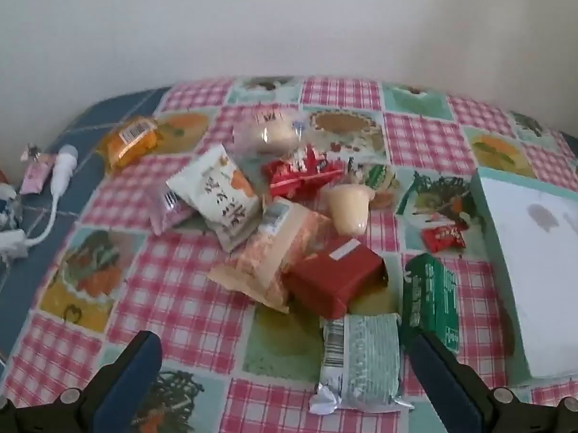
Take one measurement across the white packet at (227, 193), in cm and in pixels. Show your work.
Actual size ~ 5.3 cm
Opposite edges: (200, 214), (247, 179)
Apparent size = sqrt((247 - 200)**2 + (214 - 179)**2) = 59 px
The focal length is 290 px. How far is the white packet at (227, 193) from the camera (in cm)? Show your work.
Depth = focal length * actual size / apparent size = 290 * 5.3 / 59 = 26.1 cm
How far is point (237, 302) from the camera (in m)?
0.23
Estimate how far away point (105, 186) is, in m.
0.36
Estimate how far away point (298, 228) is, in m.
0.22
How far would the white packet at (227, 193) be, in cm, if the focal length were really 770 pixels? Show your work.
Depth = focal length * actual size / apparent size = 770 * 5.3 / 59 = 69.2 cm
